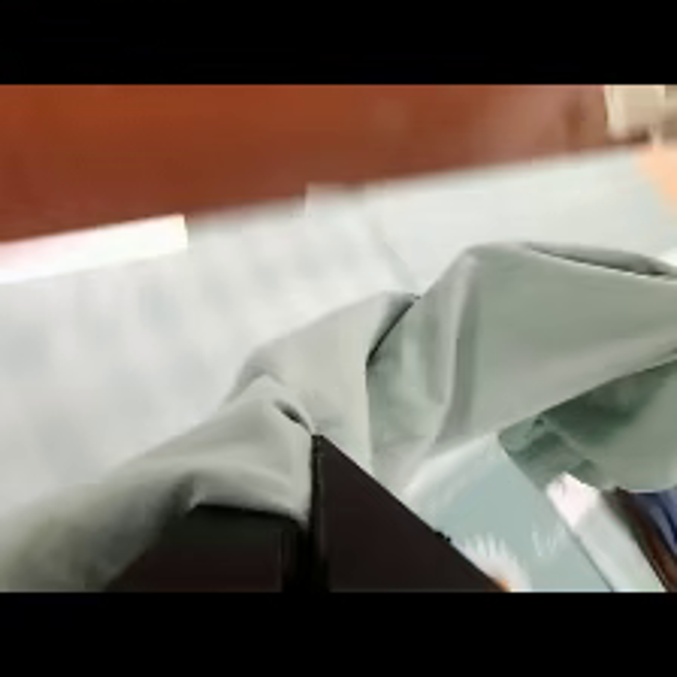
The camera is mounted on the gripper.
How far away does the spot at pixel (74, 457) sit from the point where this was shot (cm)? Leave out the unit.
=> 65.2
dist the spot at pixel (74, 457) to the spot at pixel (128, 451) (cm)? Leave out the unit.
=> 4.9
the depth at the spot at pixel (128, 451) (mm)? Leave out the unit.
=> 674
